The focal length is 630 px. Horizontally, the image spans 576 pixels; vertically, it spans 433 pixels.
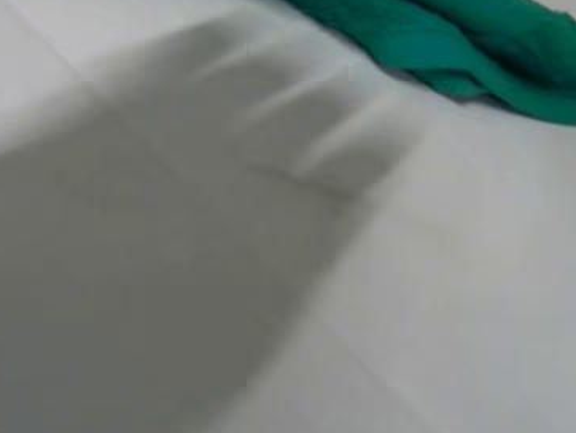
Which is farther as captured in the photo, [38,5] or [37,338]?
[38,5]

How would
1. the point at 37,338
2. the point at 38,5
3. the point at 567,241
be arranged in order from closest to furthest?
the point at 37,338, the point at 38,5, the point at 567,241

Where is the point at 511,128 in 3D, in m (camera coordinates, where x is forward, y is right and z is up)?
(0.292, 0.102, 0.041)

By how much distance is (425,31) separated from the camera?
0.264 metres

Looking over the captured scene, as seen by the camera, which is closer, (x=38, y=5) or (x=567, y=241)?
(x=38, y=5)

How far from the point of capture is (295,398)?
0.153 metres

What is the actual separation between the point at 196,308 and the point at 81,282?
28mm

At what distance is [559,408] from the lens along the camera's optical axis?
7.64 inches

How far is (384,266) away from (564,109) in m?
0.185

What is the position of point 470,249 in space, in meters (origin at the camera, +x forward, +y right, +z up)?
(0.217, 0.061, -0.010)

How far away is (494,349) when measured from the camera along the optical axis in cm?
19.4

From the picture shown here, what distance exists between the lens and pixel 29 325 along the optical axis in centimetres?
13.2

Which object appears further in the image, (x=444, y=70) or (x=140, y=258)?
(x=444, y=70)

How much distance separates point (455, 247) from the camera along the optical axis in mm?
214

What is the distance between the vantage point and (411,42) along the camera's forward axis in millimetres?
261

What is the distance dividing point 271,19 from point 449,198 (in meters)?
0.096

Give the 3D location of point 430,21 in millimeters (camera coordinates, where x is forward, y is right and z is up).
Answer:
(266, 61, 83)

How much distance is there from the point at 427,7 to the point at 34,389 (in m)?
0.219

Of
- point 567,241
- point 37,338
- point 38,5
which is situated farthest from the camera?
point 567,241

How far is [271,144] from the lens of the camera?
0.198 meters

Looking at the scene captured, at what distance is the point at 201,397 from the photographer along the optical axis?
0.142 metres

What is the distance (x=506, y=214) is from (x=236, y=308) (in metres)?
0.130

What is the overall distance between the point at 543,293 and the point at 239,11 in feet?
0.485
